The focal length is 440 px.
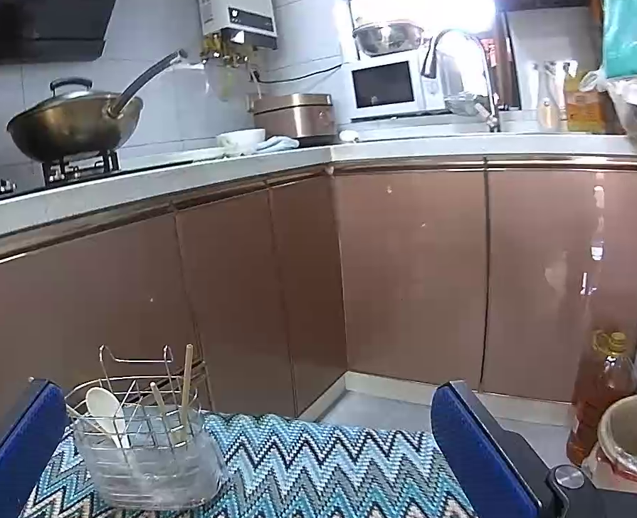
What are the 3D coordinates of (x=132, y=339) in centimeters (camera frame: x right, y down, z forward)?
(-31.5, 14.0, 69.2)

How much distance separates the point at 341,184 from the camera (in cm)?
125.8

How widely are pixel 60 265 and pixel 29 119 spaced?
39.0 centimetres

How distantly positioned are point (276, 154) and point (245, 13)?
0.89m

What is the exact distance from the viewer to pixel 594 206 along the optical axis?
36.15 inches

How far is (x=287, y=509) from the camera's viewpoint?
0.40 m

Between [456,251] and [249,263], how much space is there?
1.829ft

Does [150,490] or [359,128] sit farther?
[359,128]

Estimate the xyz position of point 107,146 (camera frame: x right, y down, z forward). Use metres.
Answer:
(-0.462, -0.253, 0.866)

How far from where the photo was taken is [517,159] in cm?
99.2

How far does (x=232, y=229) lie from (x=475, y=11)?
1287 millimetres

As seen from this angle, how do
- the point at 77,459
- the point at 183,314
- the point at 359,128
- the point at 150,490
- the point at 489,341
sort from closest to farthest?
the point at 150,490, the point at 77,459, the point at 183,314, the point at 489,341, the point at 359,128

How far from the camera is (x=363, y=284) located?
1.31 meters

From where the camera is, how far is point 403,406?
1331 millimetres

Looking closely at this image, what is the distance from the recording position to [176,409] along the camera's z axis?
405mm

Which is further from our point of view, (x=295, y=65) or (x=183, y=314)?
(x=295, y=65)

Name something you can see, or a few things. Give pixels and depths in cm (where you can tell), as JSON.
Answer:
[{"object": "counter", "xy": [41, 205], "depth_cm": 52.9}, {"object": "white spoon", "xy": [104, 412], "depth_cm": 39.6}, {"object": "oil bottle", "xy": [600, 390], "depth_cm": 88.8}, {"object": "wire utensil holder", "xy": [149, 447]}]

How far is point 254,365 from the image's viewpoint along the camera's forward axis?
997 mm
